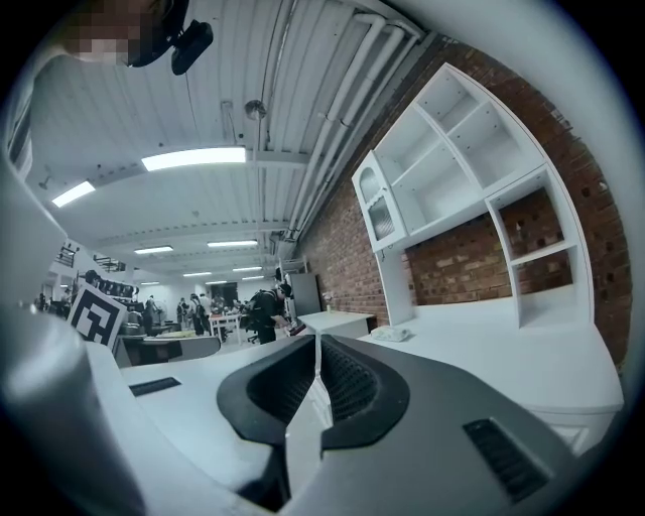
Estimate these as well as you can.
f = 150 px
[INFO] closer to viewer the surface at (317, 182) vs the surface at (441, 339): The surface at (441, 339)
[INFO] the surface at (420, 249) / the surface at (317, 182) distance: 1.59 metres
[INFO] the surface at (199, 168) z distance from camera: 1.62 metres
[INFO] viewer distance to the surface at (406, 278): 1.11 metres
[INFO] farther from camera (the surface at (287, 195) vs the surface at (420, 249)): The surface at (287, 195)
